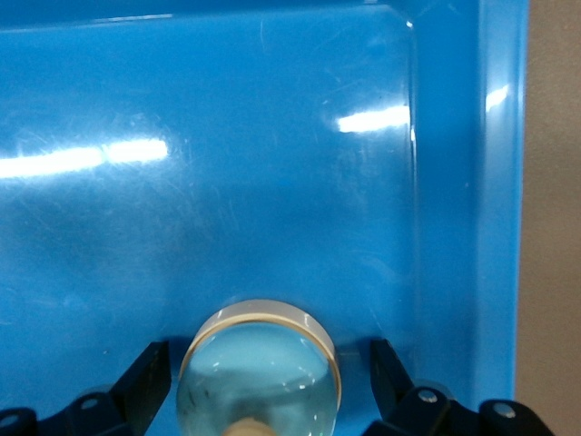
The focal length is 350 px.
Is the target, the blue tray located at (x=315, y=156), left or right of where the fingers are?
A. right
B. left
A.
